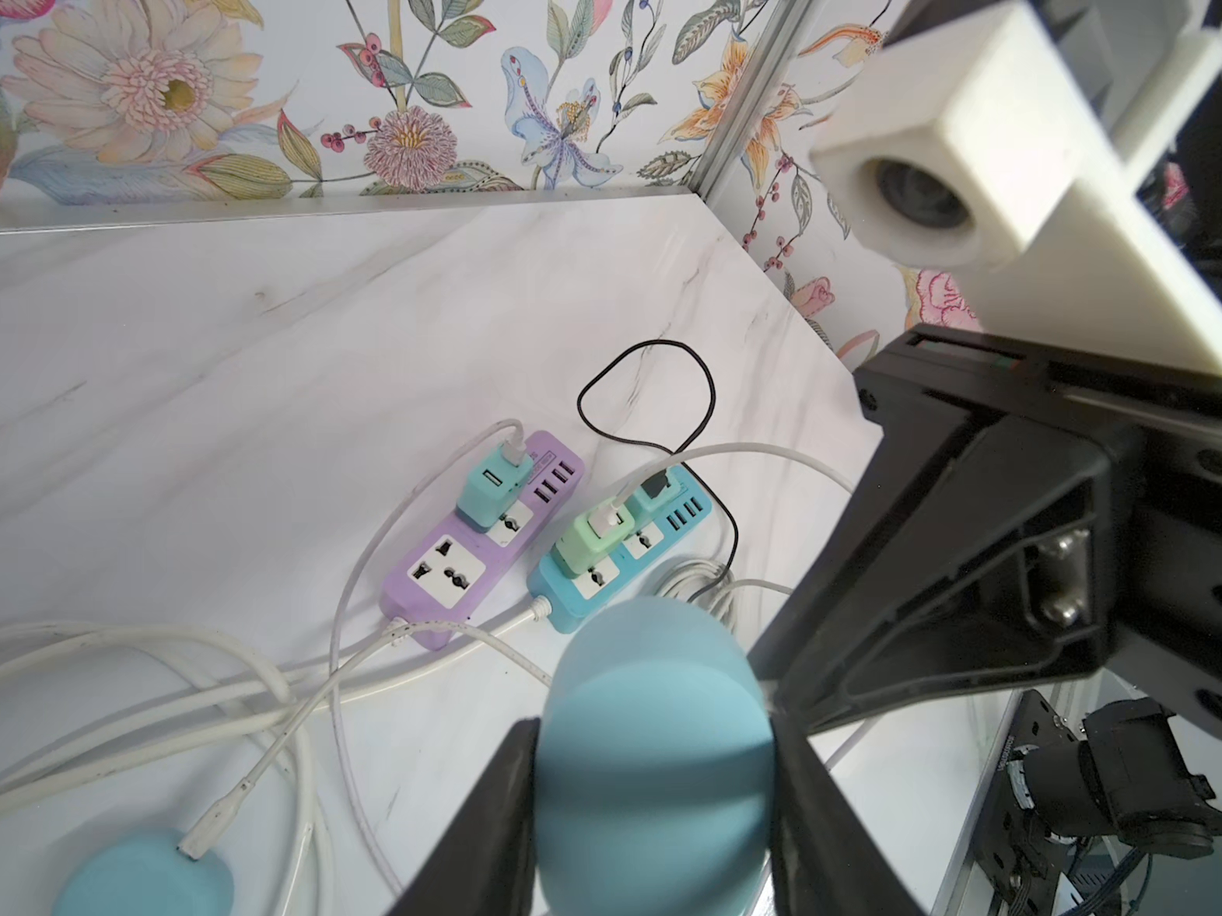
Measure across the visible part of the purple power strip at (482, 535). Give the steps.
Actual size ≈ 4.9 cm
Edges: (454, 511), (513, 563)
Size in pixels = √((513 - 454)² + (563 - 511)²) = 79 px
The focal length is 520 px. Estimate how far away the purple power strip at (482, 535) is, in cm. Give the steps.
Distance = focal length × actual size / size in pixels = 520 × 4.9 / 79 = 32.3 cm
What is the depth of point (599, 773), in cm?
7.3
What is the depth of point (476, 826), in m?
0.069
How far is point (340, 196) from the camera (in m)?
0.506
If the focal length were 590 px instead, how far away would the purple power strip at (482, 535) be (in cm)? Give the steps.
Distance = focal length × actual size / size in pixels = 590 × 4.9 / 79 = 36.6 cm
